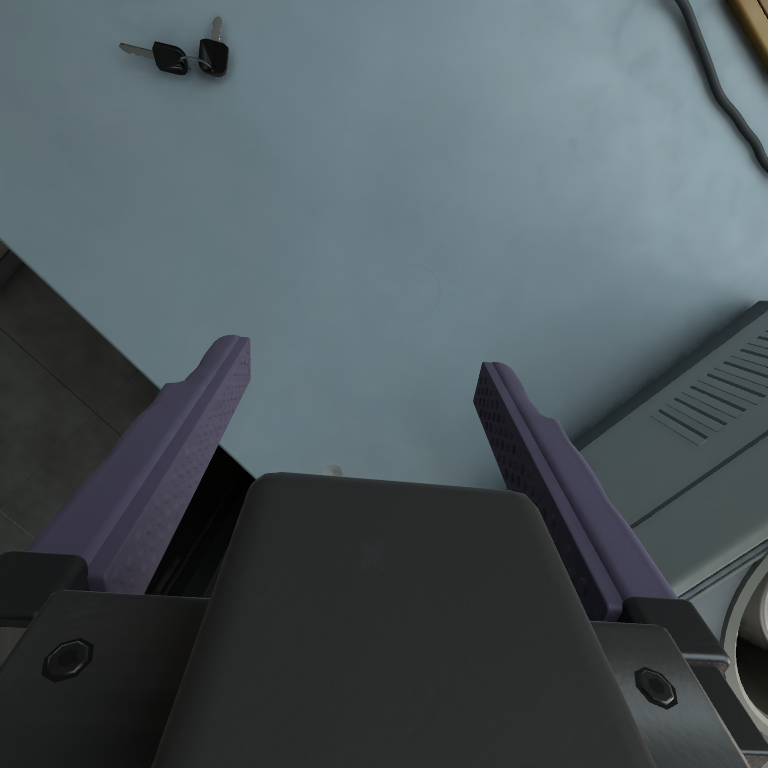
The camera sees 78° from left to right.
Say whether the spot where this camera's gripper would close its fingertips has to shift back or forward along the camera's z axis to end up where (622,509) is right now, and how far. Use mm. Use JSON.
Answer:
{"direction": "forward", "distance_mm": 205}

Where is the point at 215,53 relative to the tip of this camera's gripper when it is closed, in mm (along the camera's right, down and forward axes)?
(-134, -271, 225)

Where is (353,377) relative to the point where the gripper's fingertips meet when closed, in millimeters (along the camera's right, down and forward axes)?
(-25, -2, 310)

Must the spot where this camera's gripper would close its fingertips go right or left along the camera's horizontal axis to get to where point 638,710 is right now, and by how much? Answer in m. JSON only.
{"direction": "right", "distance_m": 0.035}

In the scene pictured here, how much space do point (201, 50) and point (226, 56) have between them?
0.065ft

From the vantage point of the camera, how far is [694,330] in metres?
0.47

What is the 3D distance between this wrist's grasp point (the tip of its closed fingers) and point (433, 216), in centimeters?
31.1

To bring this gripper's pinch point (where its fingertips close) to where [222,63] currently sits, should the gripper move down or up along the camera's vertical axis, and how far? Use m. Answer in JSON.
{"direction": "up", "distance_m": 0.265}

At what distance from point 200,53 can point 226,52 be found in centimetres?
2.1

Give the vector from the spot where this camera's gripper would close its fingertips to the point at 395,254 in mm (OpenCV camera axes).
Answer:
(17, -118, 277)

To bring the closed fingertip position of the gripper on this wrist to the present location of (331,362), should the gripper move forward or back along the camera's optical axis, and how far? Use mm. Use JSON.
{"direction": "forward", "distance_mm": 305}

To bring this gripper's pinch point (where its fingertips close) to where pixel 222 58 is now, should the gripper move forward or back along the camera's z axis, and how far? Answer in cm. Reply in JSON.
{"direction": "forward", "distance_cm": 22.6}

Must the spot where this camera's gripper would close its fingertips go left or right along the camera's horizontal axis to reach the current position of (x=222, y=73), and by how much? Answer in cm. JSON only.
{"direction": "left", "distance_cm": 13.0}

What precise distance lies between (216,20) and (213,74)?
4.2cm

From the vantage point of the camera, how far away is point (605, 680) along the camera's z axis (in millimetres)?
34

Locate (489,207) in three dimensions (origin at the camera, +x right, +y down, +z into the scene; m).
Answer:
(0.097, -0.163, 0.434)

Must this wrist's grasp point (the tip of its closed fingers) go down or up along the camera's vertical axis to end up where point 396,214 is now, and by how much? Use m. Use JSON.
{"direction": "up", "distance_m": 0.152}

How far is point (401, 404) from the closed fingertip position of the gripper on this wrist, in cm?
32.0

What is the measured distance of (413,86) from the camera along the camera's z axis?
1.334 ft

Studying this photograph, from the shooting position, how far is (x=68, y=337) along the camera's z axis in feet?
4.54
